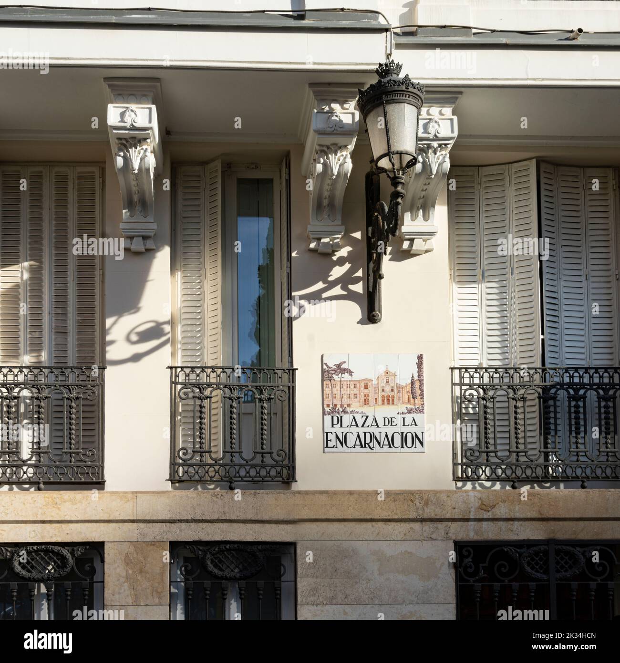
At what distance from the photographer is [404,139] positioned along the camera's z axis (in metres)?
6.85

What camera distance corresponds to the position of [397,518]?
25.3 ft

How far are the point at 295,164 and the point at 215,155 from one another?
0.76 m

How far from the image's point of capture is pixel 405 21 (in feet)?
26.0

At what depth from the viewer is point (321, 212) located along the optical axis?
814cm

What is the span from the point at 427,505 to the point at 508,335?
185cm

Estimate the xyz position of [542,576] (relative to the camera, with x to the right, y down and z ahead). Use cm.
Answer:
(191, 202, 780)

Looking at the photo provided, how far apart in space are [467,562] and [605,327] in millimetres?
2584

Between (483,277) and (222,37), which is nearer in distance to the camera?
(222,37)

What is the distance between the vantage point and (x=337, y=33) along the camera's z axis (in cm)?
738

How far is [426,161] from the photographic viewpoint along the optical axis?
7.79m

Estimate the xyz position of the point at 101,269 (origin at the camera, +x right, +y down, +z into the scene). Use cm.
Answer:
(-189, -56, 856)

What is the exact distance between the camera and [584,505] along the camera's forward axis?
7.80 metres

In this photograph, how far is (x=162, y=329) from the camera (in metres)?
8.12

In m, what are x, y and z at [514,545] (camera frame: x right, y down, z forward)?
(1.69, 1.77, 7.81)

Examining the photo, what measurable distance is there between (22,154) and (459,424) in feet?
15.2

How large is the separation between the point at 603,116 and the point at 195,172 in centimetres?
365

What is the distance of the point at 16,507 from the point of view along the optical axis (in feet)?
24.8

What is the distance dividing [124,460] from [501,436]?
129 inches
